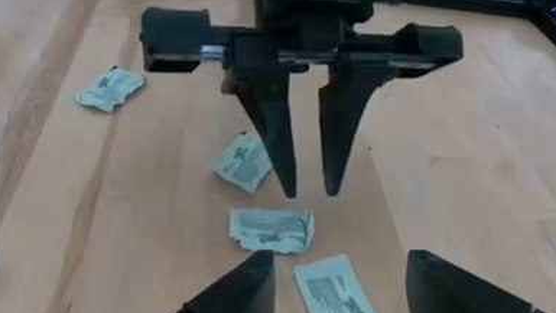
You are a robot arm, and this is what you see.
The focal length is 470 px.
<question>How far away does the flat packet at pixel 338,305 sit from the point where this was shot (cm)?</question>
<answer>approx. 24.7 centimetres</answer>
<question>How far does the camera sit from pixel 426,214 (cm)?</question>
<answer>approx. 31.3 centimetres</answer>
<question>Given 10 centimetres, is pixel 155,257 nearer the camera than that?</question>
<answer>nope</answer>
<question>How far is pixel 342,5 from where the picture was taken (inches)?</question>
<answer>approx. 9.3 inches</answer>
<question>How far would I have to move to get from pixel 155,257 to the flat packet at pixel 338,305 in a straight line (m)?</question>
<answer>approx. 0.104 metres</answer>
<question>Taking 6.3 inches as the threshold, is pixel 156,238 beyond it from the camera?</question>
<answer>yep</answer>
